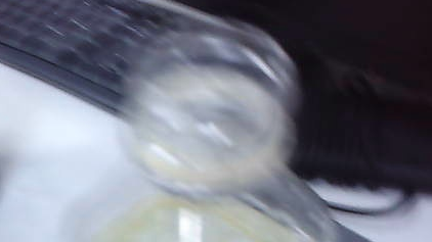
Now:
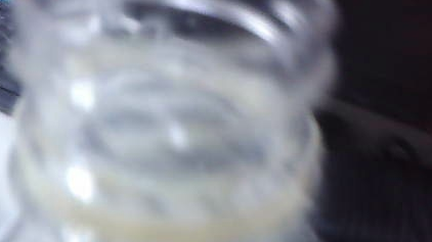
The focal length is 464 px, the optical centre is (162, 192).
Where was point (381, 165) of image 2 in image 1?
[343, 98]
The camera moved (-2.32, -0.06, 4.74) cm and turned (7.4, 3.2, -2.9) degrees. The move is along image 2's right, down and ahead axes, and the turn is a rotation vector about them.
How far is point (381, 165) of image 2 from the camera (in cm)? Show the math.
In image 1: (343, 98)
Lens distortion: small
With the camera's turn undone = (343, 98) rotated by (-7.4, -3.2, 2.9) degrees = (314, 169)
Shift in x = 314 − 381 = -67 px
Pixels from centre = 314 − 162 = 152 px
Depth = (focal length × move right − pixels from centre × move ahead) ÷ shift = (464 × (-2.32) − 152 × 4.74) ÷ (-67) = (-1076.48 − 720.48) ÷ (-67) = -1796.96 ÷ (-67) = 26.8 cm
